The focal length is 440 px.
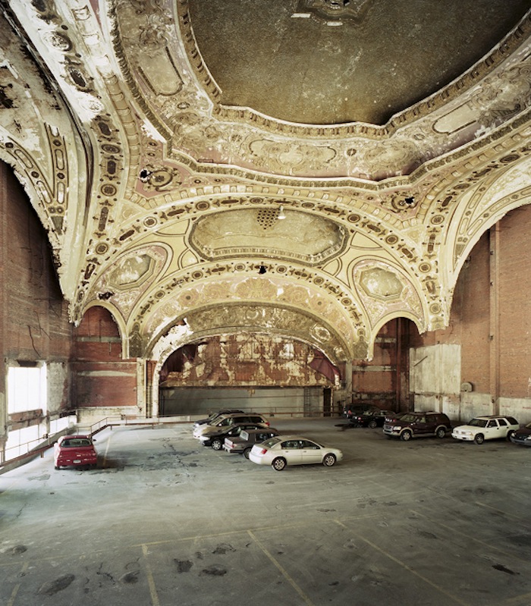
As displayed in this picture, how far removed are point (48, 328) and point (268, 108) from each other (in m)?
12.9

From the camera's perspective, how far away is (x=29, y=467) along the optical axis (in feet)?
45.8

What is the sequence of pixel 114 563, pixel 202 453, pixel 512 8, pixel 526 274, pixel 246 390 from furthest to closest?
1. pixel 246 390
2. pixel 526 274
3. pixel 202 453
4. pixel 512 8
5. pixel 114 563

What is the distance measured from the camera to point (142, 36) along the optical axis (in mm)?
9570

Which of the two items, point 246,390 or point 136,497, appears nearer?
point 136,497

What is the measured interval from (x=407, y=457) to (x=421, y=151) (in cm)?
1055

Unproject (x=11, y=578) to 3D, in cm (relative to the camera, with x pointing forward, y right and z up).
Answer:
(677, -386, -419)

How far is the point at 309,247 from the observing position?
2261cm

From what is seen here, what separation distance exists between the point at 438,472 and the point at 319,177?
1047cm

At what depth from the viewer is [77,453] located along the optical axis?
13570 mm

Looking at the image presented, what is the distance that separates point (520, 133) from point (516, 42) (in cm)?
335

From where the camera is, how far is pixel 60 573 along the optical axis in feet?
22.7

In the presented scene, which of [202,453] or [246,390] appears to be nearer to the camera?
[202,453]

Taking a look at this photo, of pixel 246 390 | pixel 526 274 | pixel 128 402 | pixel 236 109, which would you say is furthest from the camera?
pixel 246 390

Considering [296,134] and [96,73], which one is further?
[296,134]

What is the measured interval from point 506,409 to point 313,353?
462 inches

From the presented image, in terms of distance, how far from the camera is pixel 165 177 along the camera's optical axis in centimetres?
1520

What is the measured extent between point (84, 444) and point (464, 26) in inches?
603

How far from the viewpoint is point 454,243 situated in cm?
1948

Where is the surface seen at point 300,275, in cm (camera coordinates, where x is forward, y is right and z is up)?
(2444, 190, 150)

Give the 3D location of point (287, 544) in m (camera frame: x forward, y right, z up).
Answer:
(8.11, 0.39, -4.40)

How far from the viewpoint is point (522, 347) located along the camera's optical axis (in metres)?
20.0

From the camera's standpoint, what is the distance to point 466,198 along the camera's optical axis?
1766 cm
